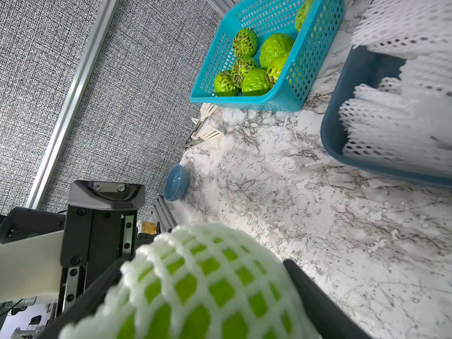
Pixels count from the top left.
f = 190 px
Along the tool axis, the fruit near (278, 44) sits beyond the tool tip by 15.2 inches.
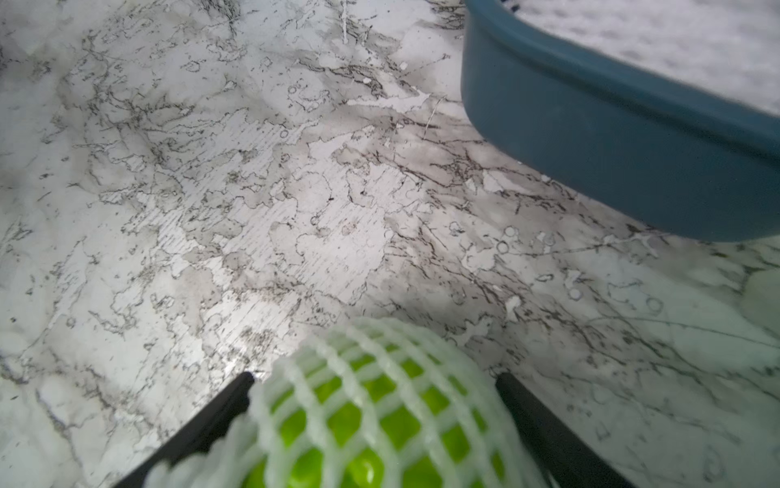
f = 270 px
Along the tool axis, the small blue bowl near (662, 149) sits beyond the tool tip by 1.0 inches.
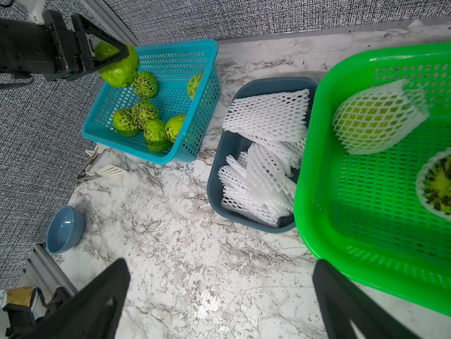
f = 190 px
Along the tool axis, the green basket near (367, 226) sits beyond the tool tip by 5.8 inches.
